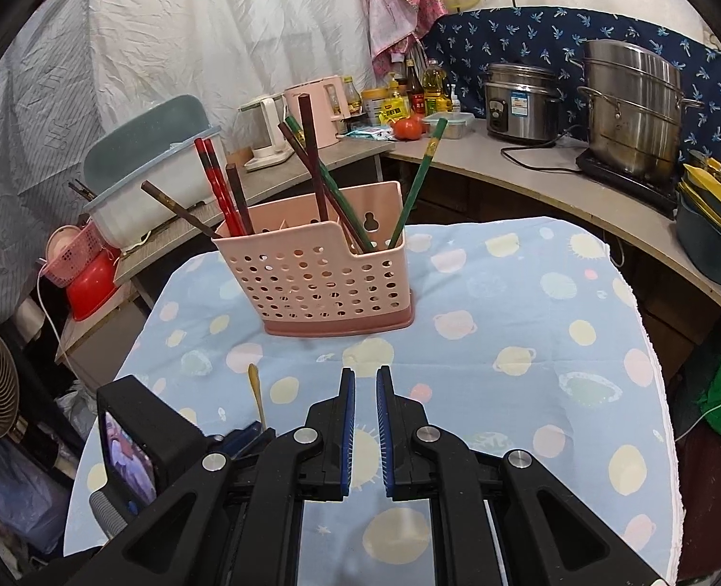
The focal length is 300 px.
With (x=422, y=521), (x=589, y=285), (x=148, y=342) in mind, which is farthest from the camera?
(x=148, y=342)

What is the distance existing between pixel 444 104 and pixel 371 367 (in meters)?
1.050

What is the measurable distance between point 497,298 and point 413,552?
274 millimetres

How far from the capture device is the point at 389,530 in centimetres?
17.4

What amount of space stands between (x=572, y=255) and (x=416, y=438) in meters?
0.388

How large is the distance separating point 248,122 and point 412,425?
1067mm

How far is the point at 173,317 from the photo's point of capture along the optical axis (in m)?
0.429

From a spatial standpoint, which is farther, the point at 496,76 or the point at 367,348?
the point at 496,76

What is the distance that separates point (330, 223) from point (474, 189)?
0.645 metres

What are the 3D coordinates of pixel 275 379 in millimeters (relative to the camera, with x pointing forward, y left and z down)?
(307, 94, 94)

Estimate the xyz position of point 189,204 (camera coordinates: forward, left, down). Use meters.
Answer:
(0.647, 0.439, -0.231)

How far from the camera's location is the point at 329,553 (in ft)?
0.542

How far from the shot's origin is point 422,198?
958 millimetres

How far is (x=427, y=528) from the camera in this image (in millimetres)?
168

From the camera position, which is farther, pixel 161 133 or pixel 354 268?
pixel 161 133

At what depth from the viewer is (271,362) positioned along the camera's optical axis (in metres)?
0.326

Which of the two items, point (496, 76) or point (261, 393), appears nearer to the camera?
point (261, 393)

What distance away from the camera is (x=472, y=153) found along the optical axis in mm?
691

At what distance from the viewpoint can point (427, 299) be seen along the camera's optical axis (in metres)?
0.346

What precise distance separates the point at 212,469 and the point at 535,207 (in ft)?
2.276

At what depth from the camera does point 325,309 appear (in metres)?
0.316

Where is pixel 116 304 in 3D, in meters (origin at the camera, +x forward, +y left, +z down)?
(0.568, 0.622, 0.023)

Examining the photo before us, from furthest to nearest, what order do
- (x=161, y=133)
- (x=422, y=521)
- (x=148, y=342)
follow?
(x=161, y=133)
(x=148, y=342)
(x=422, y=521)
